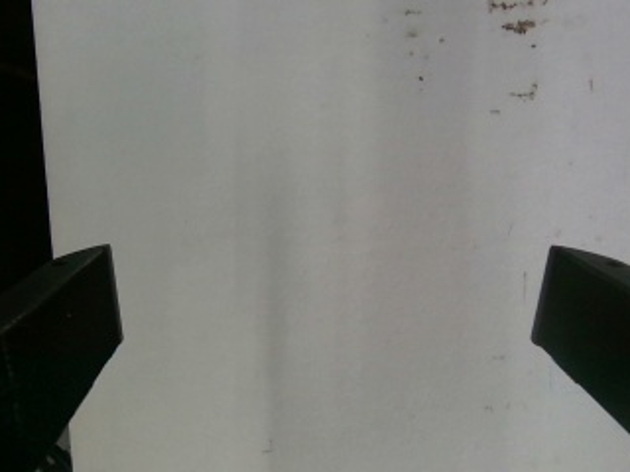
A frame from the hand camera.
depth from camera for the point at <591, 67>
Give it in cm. Around 22.4 centimetres
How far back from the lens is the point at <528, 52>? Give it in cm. Around 22.0 centimetres
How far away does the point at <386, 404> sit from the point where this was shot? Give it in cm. Around 22.2 centimetres
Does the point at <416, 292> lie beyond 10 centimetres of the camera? Yes
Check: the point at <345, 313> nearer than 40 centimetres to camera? Yes
